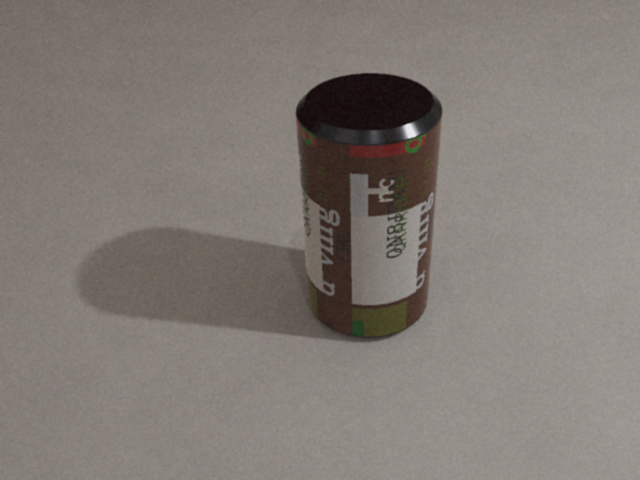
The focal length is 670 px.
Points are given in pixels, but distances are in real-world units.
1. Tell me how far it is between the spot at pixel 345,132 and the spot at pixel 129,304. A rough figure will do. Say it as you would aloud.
eighteen centimetres
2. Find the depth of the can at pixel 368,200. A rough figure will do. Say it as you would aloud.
twenty-nine centimetres
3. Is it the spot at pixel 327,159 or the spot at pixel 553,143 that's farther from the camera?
the spot at pixel 553,143
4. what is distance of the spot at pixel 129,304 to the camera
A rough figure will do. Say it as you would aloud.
thirty-eight centimetres
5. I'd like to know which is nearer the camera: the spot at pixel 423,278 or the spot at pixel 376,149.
the spot at pixel 376,149
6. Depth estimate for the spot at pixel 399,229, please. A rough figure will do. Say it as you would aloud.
thirty-one centimetres
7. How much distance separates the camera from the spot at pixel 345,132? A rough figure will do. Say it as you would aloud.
twenty-eight centimetres
